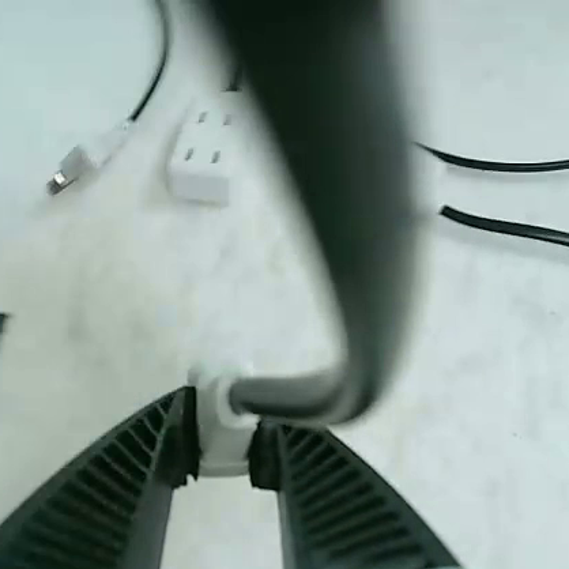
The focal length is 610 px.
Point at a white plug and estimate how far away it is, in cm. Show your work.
Location: (202, 159)
Edges: (176, 145), (233, 150)
Apparent size = √((233 − 176)² + (150 − 145)²) = 57 px
Real size ≈ 2.6 cm
Distance from the camera = focal length × real size ÷ apparent size = 610 × 2.6 ÷ 57 = 27.8 cm
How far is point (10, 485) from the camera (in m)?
0.226
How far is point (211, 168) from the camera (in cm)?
26.3
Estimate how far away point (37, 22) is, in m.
0.333
